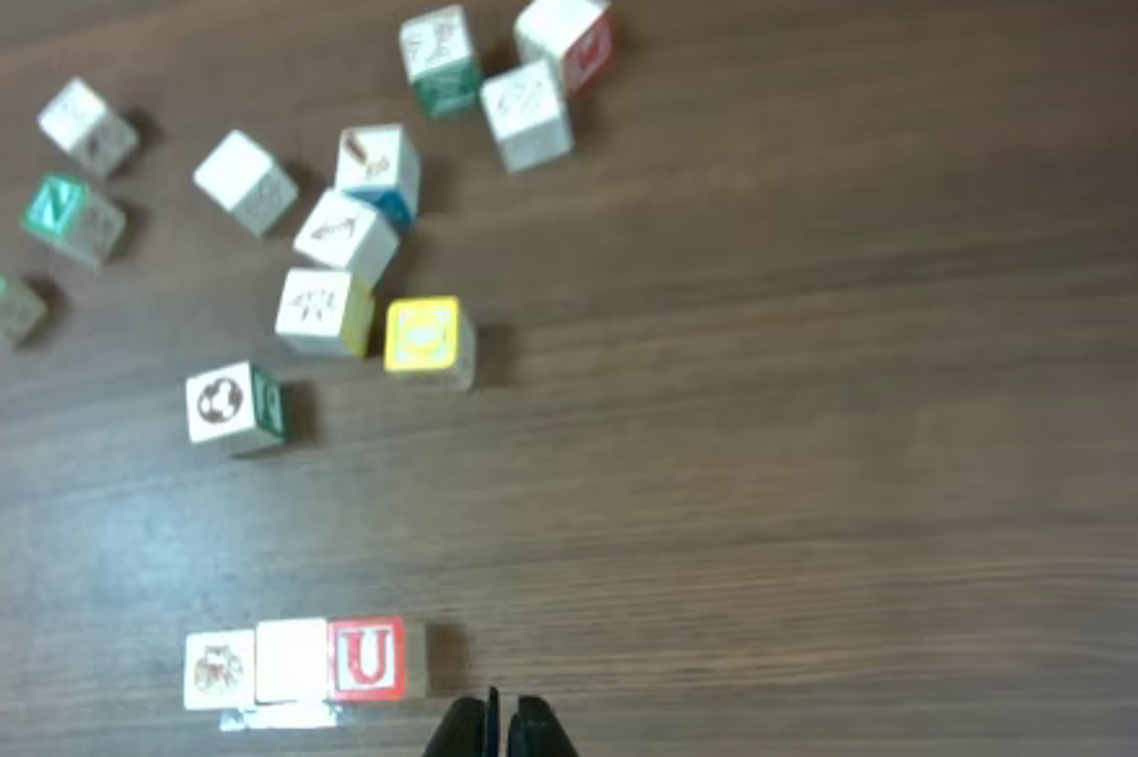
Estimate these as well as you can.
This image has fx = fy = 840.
Leave the rightmost of the two items and take the other. Which one gets taken, the green-faced cube seen at <73, 219> or the green-marked cube seen at <441, 58>?
The green-faced cube.
Turning the picture 90 degrees anticlockwise into portrait, which half would hold the green-faced cube seen at <73, 219>, the top or bottom?
Bottom.
Were the photo printed and hung upside down on a wall, which of the green-marked cube seen at <441, 58> or the yellow cube seen at <431, 330> would be seen nearer the floor?
The green-marked cube.
If you crop this photo from the bottom edge upward, is the yellow cube seen at <431, 330> the last of the two to be cut away, compared with the green-marked cube seen at <441, 58>?
No.
